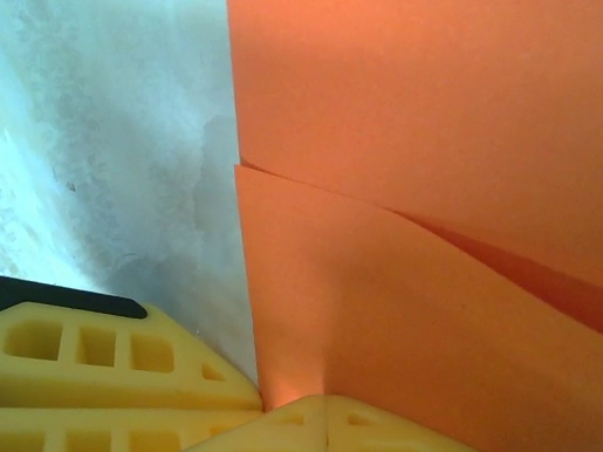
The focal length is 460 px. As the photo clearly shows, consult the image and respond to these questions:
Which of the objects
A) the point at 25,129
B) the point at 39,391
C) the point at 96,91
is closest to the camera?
the point at 39,391

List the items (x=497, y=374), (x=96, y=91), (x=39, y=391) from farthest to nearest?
(x=96, y=91), (x=39, y=391), (x=497, y=374)

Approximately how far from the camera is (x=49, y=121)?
0.453ft

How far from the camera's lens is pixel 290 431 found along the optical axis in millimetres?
73

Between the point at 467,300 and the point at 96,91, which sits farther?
the point at 96,91

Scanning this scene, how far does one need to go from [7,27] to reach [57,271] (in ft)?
0.305

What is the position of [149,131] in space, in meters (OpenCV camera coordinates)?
(-0.033, -0.020, 0.102)

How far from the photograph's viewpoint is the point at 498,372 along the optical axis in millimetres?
60

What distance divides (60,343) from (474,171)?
8.2 cm

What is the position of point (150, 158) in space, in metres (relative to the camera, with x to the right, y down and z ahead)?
(-0.034, -0.015, 0.106)

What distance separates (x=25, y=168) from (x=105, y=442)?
0.409 feet

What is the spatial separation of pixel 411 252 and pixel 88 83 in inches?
3.56

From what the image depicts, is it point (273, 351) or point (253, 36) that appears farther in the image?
point (273, 351)

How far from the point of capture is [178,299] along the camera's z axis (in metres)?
0.121

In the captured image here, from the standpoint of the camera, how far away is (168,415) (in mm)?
90

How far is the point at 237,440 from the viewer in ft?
0.231

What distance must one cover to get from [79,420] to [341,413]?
45mm

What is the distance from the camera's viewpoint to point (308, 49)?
6.5cm

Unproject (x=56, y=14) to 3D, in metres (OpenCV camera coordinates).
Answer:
(-0.057, -0.049, 0.112)

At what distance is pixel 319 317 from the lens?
0.083 m

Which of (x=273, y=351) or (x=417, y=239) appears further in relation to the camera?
(x=273, y=351)

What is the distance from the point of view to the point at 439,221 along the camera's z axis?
0.061 m

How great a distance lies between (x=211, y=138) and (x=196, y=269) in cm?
3.5
